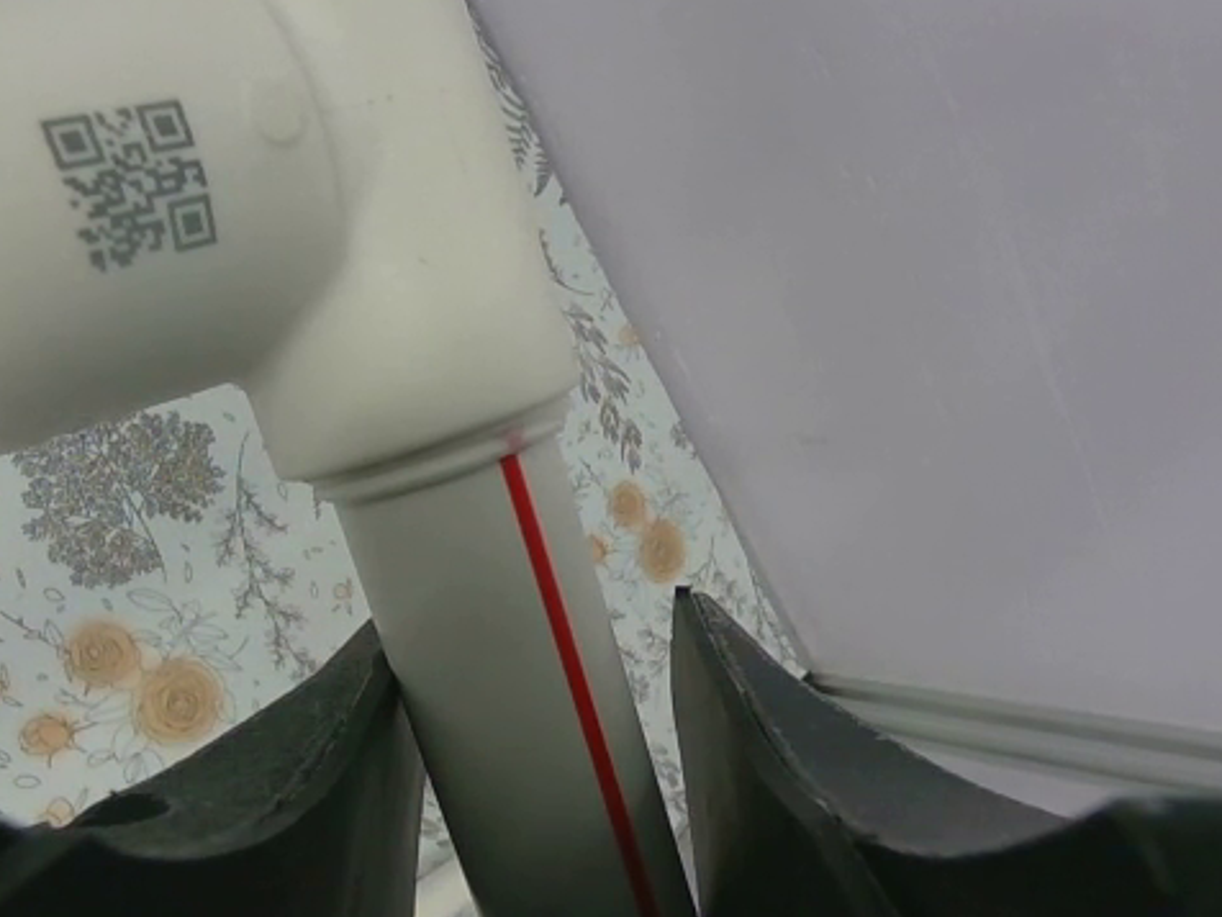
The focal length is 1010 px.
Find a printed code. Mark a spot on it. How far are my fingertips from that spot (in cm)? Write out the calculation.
Where the fingertips would meet: at (553, 618), depth ≈ 14.9 cm
Printed code: at (129, 173), depth ≈ 7.5 cm
Forward = object depth - fingertip depth = 7.5 - 14.9 = -7.4 cm
Right of the fingertips ≈ -3.1 cm
Down from the fingertips ≈ -4.2 cm
Straight-line distance = sqrt(forward^2 + right^2 + down^2) = sqrt((-7.4)^2 + (-3.1)^2 + (-4.2)^2) = 9.1 cm
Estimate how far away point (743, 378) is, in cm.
61.2
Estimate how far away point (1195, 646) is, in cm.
51.5
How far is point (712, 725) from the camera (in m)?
0.11
